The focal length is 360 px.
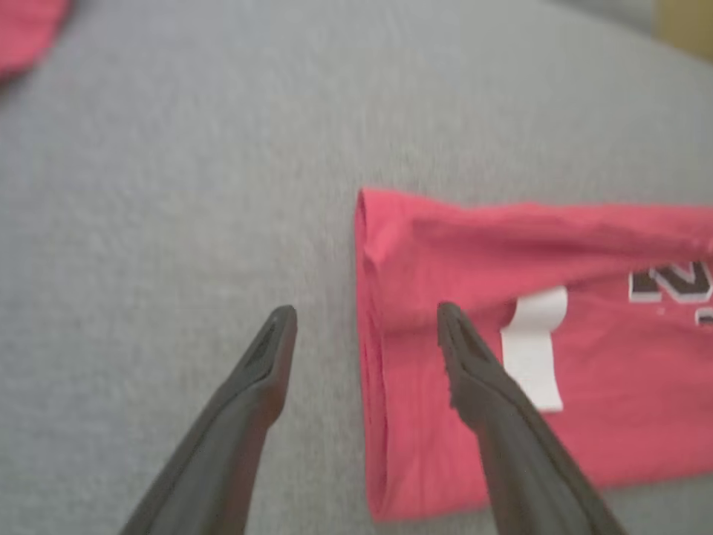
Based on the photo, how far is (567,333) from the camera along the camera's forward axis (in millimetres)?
162

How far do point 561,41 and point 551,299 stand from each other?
24.5 cm

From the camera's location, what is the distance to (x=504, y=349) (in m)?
0.153

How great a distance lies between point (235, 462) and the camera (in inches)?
2.47

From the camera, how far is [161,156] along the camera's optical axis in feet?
0.516

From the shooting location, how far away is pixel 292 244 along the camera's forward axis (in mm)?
154

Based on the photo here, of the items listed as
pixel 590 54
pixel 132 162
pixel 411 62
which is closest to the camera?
pixel 132 162

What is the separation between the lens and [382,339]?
0.458ft

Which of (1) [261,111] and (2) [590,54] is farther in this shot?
(2) [590,54]

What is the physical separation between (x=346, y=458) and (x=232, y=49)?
20.4cm

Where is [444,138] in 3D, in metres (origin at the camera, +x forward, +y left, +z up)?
(0.199, -0.048, 0.070)

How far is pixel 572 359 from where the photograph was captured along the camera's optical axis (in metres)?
0.159

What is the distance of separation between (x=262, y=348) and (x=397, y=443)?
2.66 inches

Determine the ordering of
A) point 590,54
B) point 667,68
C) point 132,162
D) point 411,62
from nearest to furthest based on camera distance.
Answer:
point 132,162
point 411,62
point 590,54
point 667,68

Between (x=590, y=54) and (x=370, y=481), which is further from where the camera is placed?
(x=590, y=54)

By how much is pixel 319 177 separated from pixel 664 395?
19.5cm

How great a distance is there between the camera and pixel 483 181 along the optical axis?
0.193 meters

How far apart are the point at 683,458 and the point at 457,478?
0.120 metres

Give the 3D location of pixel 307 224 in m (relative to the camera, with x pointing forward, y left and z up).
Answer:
(0.160, 0.021, 0.018)

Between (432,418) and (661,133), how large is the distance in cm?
28.0

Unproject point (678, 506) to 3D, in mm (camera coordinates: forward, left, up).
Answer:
(161, -159, -118)

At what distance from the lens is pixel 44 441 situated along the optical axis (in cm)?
11.3

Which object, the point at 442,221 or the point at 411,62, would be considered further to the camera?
the point at 411,62
